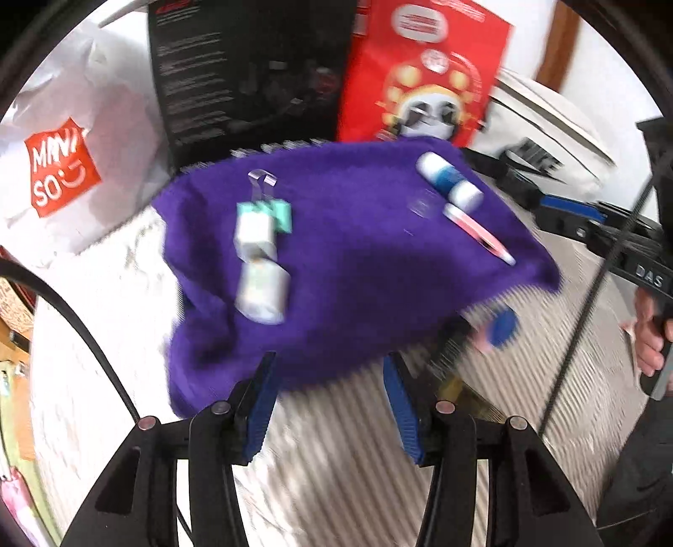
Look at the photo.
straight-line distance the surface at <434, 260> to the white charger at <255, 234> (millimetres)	156
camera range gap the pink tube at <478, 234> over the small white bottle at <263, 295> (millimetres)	79
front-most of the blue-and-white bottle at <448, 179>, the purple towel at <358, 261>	purple towel
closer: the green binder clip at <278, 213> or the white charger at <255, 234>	white charger
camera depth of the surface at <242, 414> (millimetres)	72
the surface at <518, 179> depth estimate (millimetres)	291
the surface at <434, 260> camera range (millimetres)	221
